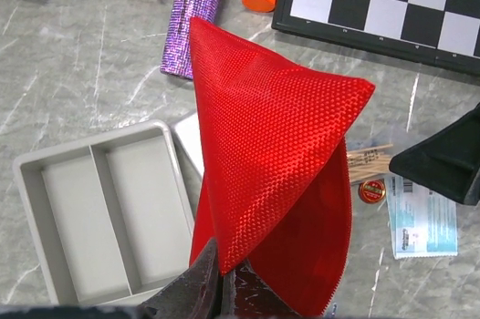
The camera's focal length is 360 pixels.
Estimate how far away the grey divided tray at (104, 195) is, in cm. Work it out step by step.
Real size ≈ 14.2 cm
Edges: (34, 241), (187, 200)
Apparent size = √((187 - 34)² + (241 - 200)²) = 158 px
Depth = focal length × real size / apparent size = 360 × 14.2 / 158 = 32.4 cm
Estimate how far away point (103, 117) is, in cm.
34.9
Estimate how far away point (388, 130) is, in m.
0.357
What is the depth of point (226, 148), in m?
0.108
